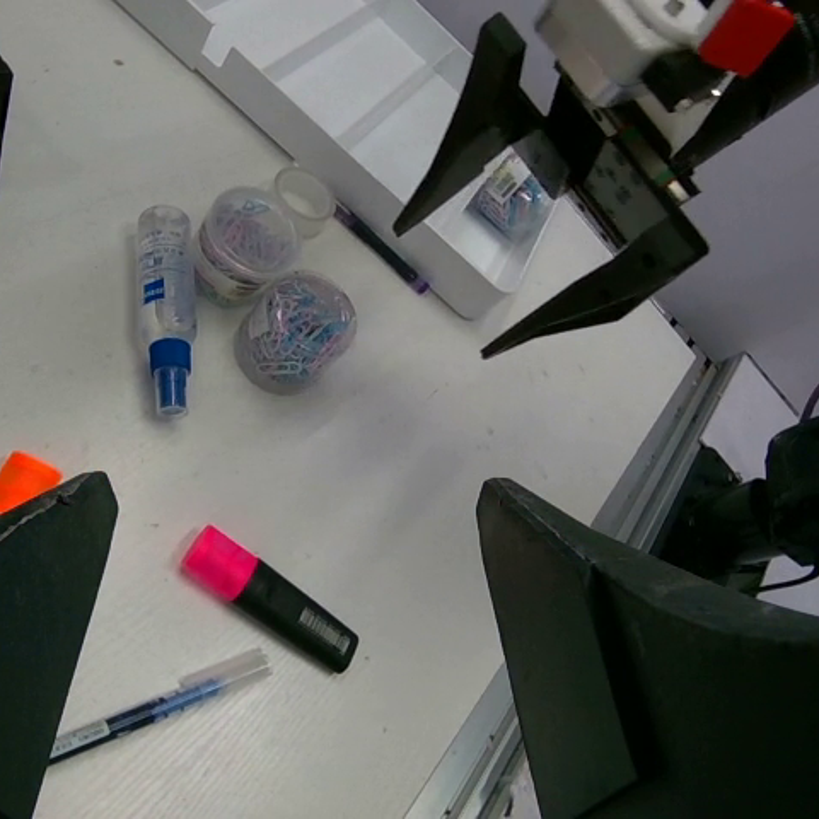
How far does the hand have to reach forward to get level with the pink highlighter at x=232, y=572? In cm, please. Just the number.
7.1
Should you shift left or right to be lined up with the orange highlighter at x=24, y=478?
left
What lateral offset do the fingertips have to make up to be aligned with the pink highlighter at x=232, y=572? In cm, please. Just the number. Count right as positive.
-3.7
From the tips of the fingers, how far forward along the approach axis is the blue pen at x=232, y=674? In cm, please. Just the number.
2.9
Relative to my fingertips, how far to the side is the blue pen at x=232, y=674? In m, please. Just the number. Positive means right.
-0.036
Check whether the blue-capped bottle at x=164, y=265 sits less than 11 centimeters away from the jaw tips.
no
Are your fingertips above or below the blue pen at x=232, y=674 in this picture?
above
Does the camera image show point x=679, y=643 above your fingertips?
no
